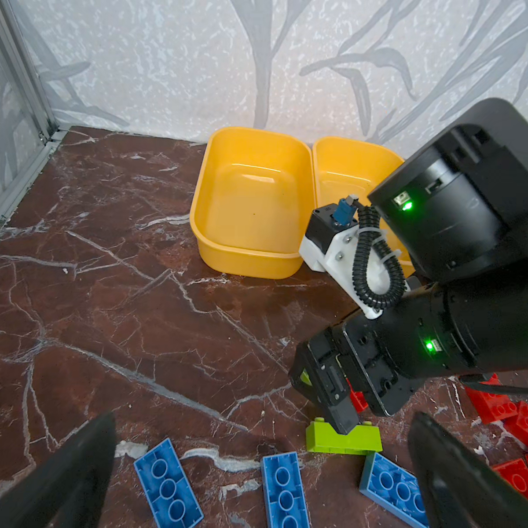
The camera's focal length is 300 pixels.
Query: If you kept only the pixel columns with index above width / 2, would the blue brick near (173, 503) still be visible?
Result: no
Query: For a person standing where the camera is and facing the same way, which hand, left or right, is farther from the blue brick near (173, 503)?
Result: right
